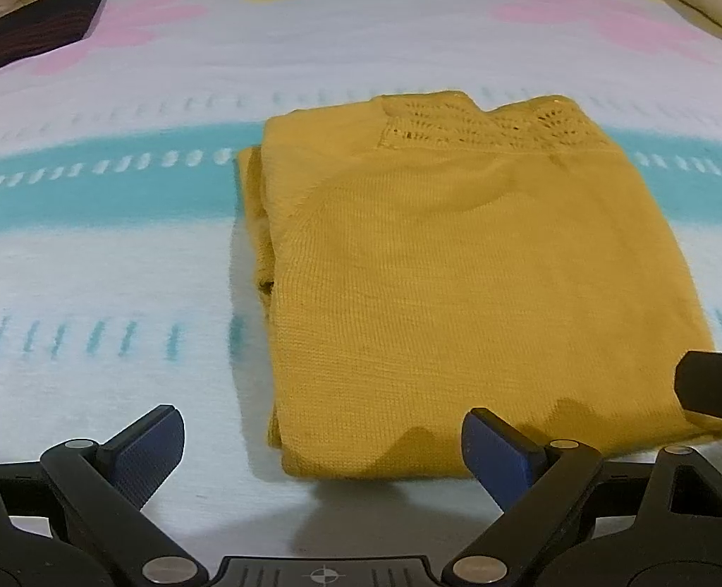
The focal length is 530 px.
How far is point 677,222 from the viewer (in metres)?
0.274

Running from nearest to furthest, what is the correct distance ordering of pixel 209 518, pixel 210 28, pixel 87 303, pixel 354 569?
pixel 354 569
pixel 209 518
pixel 87 303
pixel 210 28

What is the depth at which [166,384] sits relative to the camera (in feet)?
0.665

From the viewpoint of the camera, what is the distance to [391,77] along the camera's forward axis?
39.2cm

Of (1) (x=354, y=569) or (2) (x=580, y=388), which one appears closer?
(1) (x=354, y=569)

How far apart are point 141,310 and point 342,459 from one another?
125mm

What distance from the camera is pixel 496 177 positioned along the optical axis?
248 mm

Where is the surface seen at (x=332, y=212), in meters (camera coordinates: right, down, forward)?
(-0.012, -0.034, 0.217)

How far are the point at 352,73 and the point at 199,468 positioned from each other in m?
0.330

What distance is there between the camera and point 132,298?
233mm

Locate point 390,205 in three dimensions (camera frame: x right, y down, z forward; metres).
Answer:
(0.013, -0.039, 0.231)

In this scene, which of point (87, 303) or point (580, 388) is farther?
point (87, 303)

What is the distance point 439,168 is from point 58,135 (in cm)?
29.2

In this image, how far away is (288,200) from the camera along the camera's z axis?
0.717 feet

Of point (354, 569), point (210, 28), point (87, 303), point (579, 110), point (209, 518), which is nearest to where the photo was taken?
point (354, 569)

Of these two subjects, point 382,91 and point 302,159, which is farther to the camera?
point 382,91

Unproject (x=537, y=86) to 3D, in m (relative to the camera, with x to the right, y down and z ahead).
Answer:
(0.146, -0.167, 0.387)

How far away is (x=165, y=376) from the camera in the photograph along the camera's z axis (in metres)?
0.205

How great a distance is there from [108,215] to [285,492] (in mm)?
194

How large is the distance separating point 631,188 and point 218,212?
21.9 cm

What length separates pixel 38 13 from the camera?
0.552 m

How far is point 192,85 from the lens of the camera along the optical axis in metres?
0.388

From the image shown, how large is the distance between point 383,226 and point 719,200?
0.246 metres
